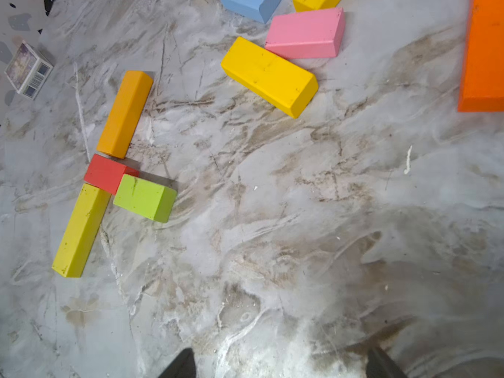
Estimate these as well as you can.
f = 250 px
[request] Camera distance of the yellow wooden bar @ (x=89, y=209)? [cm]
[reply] 25.4 cm
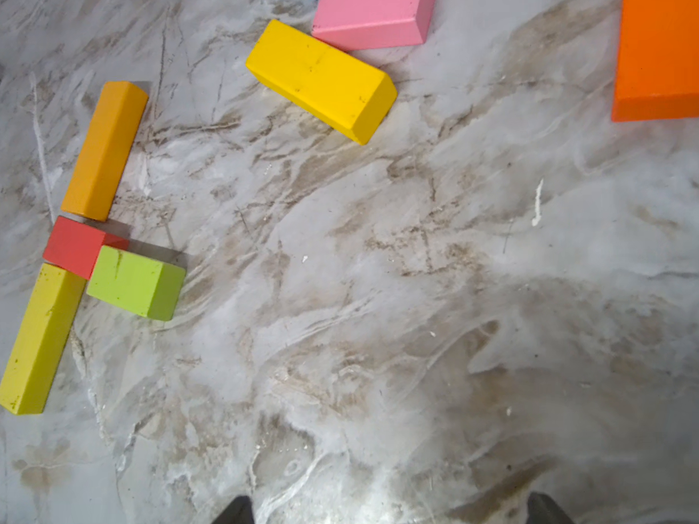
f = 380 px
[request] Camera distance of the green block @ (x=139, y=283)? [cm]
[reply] 21.5 cm
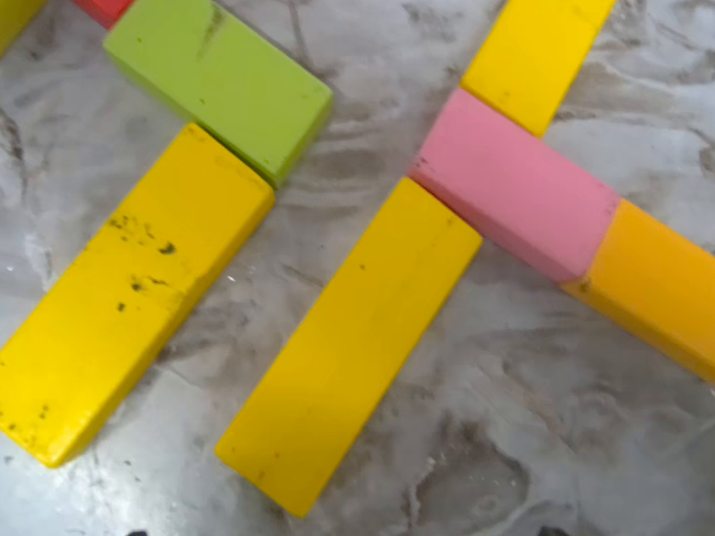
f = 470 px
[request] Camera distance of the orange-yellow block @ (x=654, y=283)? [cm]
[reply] 14.0 cm
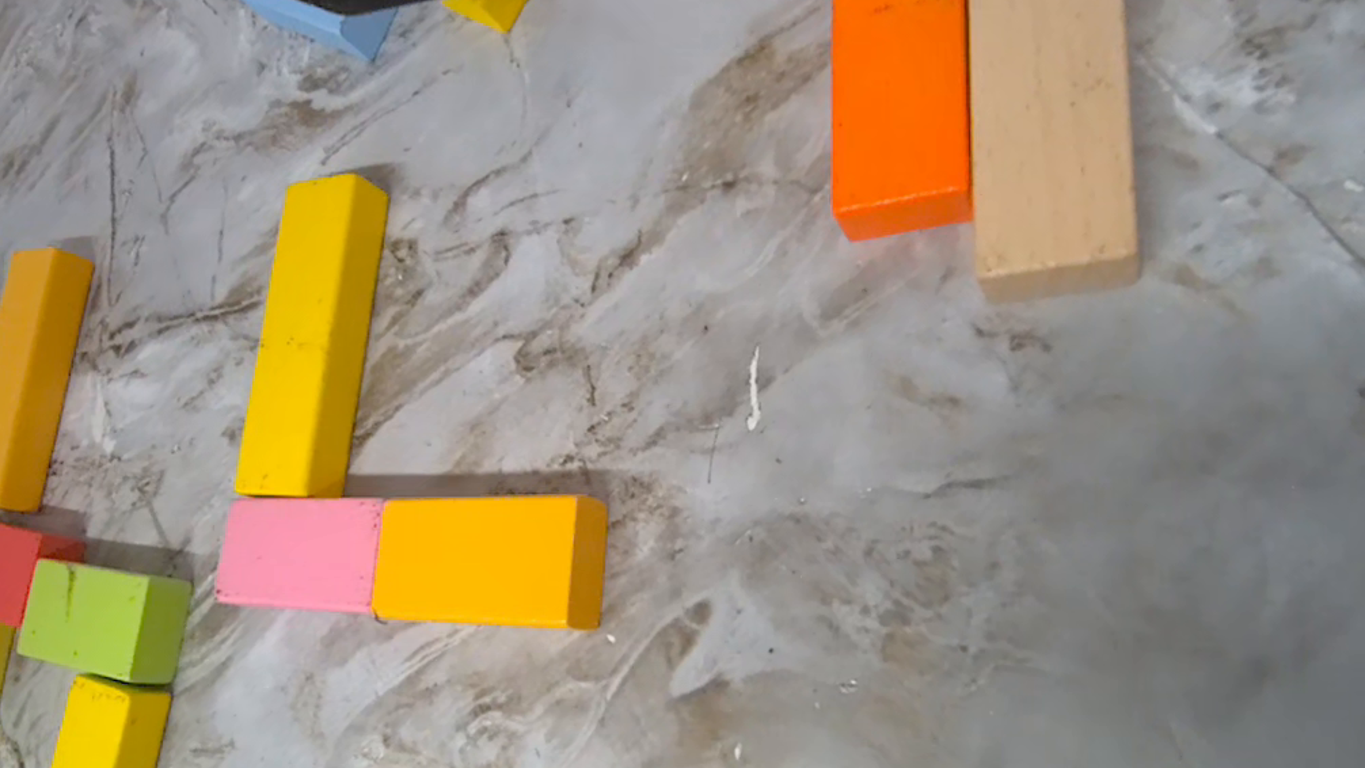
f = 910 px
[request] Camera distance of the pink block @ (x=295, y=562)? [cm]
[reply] 24.8 cm
